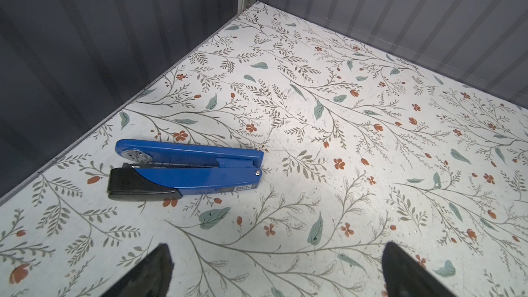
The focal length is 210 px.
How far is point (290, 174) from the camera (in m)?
0.27
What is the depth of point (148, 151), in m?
0.22
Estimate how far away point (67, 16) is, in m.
0.23
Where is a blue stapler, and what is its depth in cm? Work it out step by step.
Position in the image: (173, 170)
Edges: (113, 168), (259, 179)
Size in pixels = √((259 - 113)² + (179 - 168)²) = 146 px
Real size ≈ 14.2 cm
Distance = focal length · real size / size in pixels = 210 · 14.2 / 146 = 20.4 cm
